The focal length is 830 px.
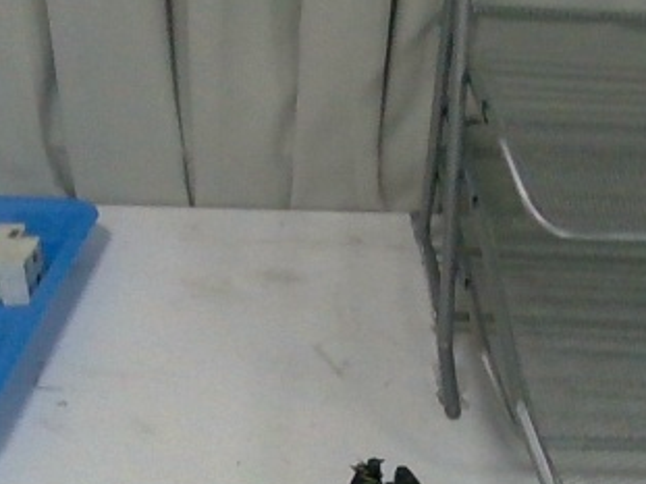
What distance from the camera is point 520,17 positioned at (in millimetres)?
652

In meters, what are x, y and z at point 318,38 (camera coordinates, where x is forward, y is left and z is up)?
(0.656, 0.004, 0.158)

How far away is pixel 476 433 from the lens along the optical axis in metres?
0.495

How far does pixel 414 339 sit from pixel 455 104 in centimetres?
16.7

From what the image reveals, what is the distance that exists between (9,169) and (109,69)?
13.8 cm

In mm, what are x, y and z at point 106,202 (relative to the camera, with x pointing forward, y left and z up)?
(748, 196, 35)

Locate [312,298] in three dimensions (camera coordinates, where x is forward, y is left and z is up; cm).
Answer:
(62.7, 0.8, -4.3)

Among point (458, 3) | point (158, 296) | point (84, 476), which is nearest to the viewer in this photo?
point (84, 476)

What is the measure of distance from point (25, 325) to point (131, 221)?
0.203 m

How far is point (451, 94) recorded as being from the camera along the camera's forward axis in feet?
1.701

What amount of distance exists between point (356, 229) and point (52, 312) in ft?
0.888

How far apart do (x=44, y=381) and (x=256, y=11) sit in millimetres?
325

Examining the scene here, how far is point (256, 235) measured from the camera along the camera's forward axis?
0.715 m

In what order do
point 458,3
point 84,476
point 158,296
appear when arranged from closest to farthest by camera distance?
point 84,476 → point 458,3 → point 158,296

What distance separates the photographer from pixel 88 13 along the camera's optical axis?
2.133 feet

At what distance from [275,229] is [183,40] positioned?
0.176m

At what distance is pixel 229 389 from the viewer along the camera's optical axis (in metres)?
0.526

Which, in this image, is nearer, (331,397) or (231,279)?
(331,397)

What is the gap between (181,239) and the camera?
0.703m

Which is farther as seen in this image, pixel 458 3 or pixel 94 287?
pixel 94 287

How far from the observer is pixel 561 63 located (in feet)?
2.219

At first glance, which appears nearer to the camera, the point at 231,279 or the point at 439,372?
the point at 439,372

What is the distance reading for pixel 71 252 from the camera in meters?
0.637
